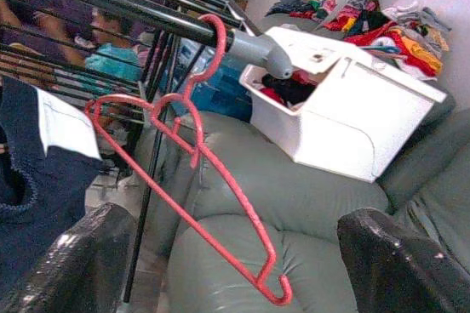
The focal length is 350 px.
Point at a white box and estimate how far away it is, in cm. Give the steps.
Location: (345, 107)
Edges: (303, 164), (362, 50)
Apparent span = √((362 − 303)² + (164 − 50)²) = 128 px
Actual span ≈ 29.0 cm
Distance = focal length × actual span ÷ apparent span = 350 × 29.0 ÷ 128 = 79.3 cm
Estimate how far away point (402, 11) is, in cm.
101.3
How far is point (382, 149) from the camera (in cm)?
92.4
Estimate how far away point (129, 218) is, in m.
0.10
